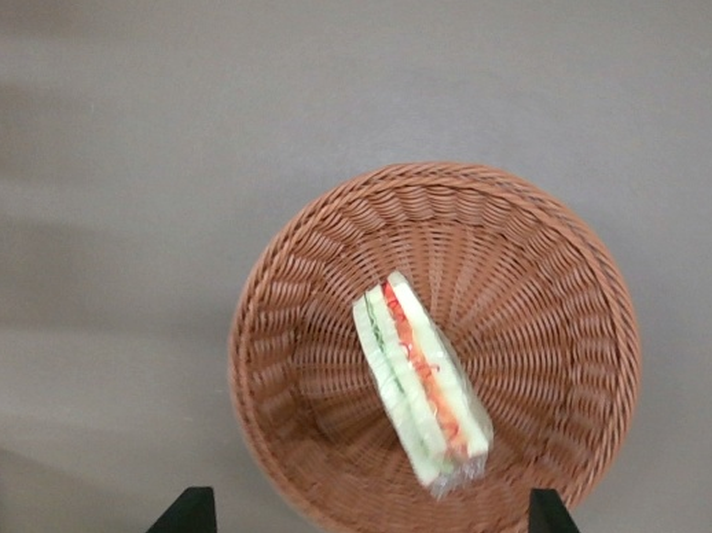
How far ahead of the fingertips, in the direction they point, is the basket seen at [520, 285]? [cm] A rough figure will do.
=> 26
Is the basket seen at [520, 285] to the gripper's left or to its right?
=> right
